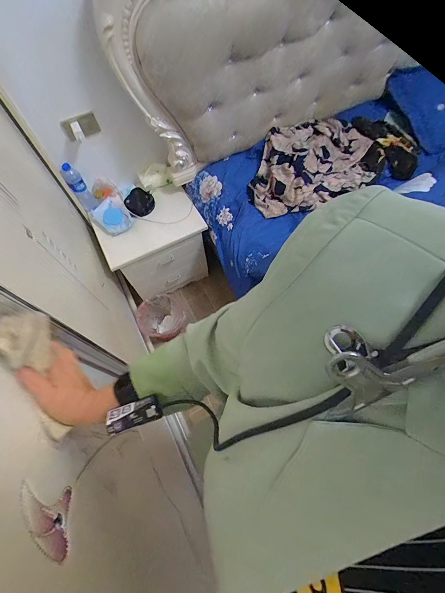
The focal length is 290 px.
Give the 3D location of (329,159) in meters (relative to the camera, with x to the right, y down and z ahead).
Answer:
(0.479, -0.612, 1.280)

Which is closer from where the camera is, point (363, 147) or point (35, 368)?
point (35, 368)

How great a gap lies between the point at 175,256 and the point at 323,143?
84.1 cm

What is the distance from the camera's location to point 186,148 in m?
1.21

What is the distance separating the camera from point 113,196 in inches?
54.64

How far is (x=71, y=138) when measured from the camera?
108.4cm

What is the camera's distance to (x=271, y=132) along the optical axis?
50.28 inches

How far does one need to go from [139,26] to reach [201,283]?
109.5 cm

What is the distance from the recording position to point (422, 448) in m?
0.13

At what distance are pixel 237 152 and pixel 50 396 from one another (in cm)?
129.9

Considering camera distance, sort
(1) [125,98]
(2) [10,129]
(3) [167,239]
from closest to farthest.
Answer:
(2) [10,129] → (1) [125,98] → (3) [167,239]

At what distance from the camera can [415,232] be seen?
6.24 inches

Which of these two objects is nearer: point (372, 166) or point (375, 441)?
point (375, 441)

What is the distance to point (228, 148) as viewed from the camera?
1.32 m

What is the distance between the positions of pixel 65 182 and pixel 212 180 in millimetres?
620

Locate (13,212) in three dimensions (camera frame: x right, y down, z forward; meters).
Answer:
(-0.412, -0.165, 0.564)

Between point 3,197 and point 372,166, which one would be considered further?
point 372,166

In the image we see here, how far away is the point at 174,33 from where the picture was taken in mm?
872

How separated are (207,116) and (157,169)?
0.34 m

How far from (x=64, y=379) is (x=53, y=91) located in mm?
1101

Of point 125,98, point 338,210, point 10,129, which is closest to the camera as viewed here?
point 338,210

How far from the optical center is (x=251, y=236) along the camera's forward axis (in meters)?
1.23

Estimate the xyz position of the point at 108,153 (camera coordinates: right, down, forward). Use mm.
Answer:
(-486, -612, 1226)
